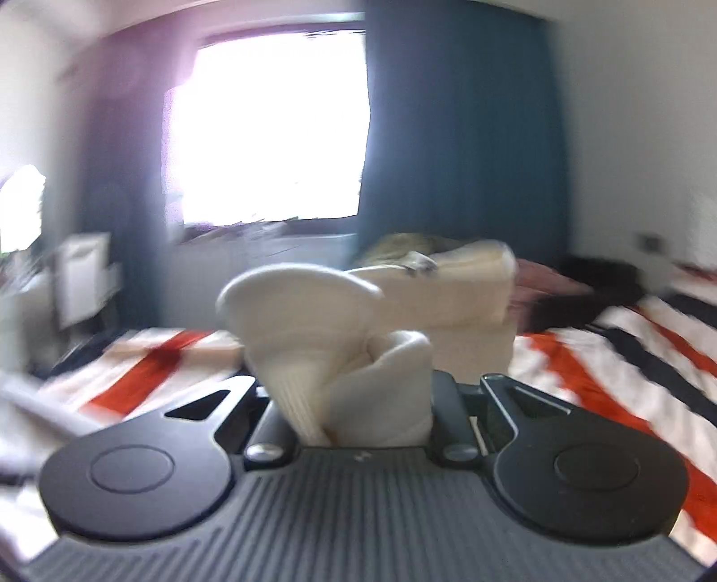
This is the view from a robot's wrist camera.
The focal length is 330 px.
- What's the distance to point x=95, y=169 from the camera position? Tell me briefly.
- 6 feet from the camera.
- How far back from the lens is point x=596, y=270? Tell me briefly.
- Point x=596, y=270 sits about 5 feet away.
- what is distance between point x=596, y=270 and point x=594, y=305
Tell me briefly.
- 2 feet or so.
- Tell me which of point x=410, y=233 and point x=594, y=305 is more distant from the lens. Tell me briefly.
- Point x=410, y=233 lies farther out.
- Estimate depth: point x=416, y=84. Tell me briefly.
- Close to 5 feet.
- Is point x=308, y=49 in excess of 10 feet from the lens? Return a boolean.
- false
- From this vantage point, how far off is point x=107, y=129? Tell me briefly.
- It's 6 feet away.
